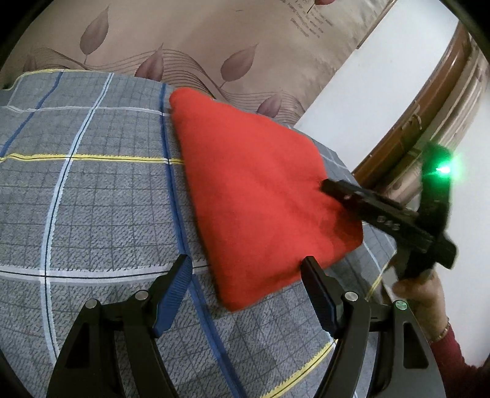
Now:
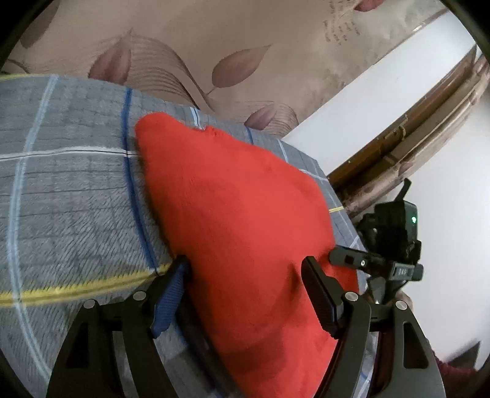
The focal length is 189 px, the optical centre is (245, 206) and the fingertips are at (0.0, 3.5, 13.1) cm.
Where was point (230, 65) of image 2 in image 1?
[232, 63]
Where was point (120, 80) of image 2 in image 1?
[157, 78]
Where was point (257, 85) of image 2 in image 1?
[258, 78]
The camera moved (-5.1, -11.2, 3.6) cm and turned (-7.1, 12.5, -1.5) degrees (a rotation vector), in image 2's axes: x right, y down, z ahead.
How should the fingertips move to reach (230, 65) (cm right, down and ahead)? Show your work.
In image 1: (232, 63)
Lens distortion: too large to triangulate
Estimated depth: about 19.4 cm
Right of the camera: about -2.0 cm
Down from the camera: about -18.3 cm
Offset = (right, down, depth) - fingertips = (-2.0, -18.3, 19.4) - (0.0, 3.5, 13.1) = (-2.0, -21.8, 6.3) cm
If I closed now, would that point be between the fingertips? no
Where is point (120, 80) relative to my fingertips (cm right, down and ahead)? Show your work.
In image 1: (157, 78)
Lens distortion: too large to triangulate
Estimated depth: about 15.2 cm
Right of the camera: about -15.1 cm
Down from the camera: about -15.3 cm
Offset = (right, down, depth) - fingertips = (-15.1, -15.3, 15.2) - (0.0, 3.5, 13.1) = (-15.1, -18.8, 2.1) cm
If I closed now, would that point be between the fingertips? no
